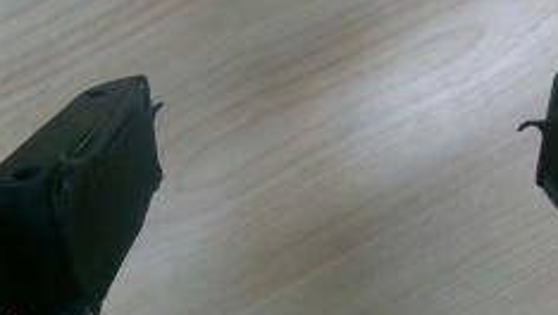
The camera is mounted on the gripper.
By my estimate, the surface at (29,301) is 77 mm from the camera.
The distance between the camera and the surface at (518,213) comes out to 168 mm.
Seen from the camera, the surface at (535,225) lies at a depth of 170 mm.
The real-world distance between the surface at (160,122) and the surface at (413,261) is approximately 93 mm.
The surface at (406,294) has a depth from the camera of 176 mm.
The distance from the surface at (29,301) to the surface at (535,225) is 152 mm.
